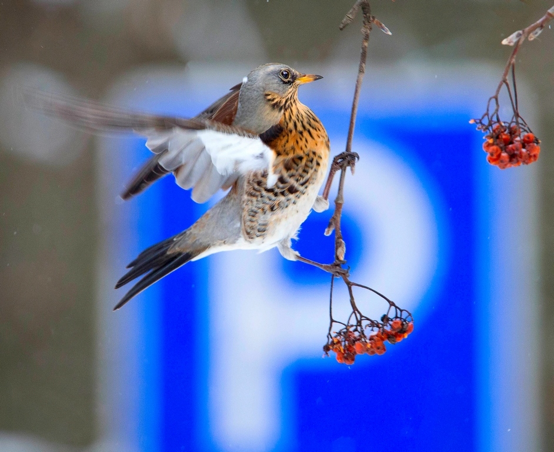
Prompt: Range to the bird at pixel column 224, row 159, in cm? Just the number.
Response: 62.2

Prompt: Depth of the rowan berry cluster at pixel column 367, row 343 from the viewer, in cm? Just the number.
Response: 60.7

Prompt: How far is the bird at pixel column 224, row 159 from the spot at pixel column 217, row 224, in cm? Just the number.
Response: 9.0

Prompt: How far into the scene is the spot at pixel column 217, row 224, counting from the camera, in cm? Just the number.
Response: 69.8

